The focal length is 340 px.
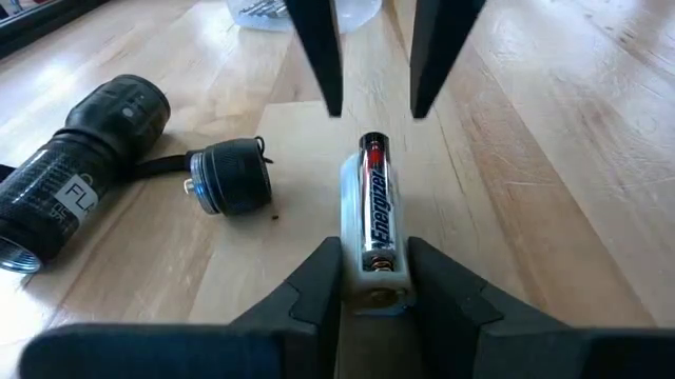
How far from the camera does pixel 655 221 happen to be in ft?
0.36

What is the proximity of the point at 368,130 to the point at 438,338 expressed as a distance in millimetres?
107

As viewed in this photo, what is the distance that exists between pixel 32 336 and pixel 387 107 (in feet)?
0.53

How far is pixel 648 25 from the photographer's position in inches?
8.42

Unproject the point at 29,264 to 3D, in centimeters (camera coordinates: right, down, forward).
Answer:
(-10.3, 2.4, 11.2)

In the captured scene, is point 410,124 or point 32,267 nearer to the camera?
point 32,267

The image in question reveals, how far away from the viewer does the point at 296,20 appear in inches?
3.42

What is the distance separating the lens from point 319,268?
3.16 inches

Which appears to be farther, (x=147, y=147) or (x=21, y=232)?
(x=147, y=147)

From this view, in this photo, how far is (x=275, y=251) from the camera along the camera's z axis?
4.60 inches

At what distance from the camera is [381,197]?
0.10 m

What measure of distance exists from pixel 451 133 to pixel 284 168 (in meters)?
0.08

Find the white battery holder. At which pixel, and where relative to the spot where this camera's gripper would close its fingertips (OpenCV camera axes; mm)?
(371, 276), offset (-2, 2, -25)

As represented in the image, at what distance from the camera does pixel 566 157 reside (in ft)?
0.45

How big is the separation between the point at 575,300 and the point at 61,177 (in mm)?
170

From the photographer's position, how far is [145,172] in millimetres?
152

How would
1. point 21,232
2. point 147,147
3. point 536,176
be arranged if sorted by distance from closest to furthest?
point 21,232 → point 536,176 → point 147,147

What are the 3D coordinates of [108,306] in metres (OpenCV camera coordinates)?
(-0.073, 0.036, 0.107)
